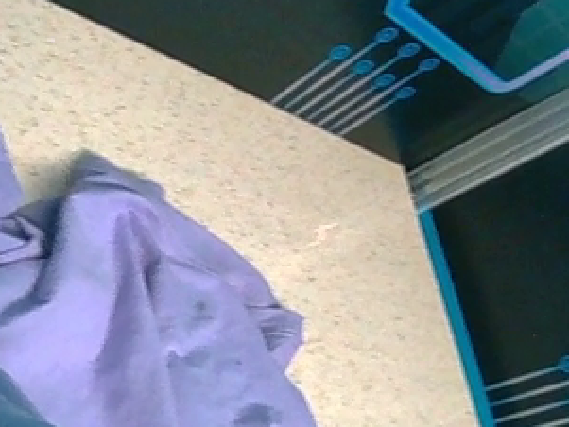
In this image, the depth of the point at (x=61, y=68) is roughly 0.52 meters.
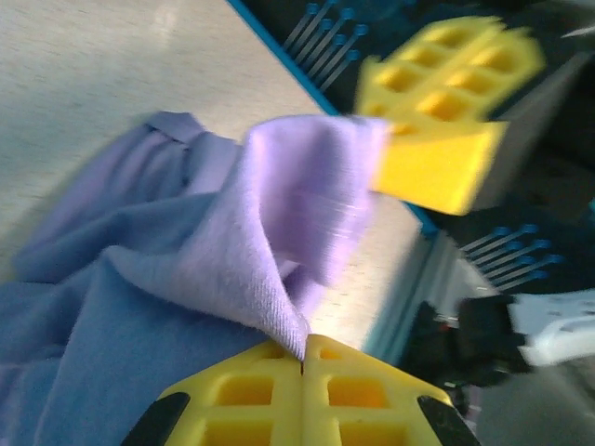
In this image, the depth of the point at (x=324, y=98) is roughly 0.71 meters.
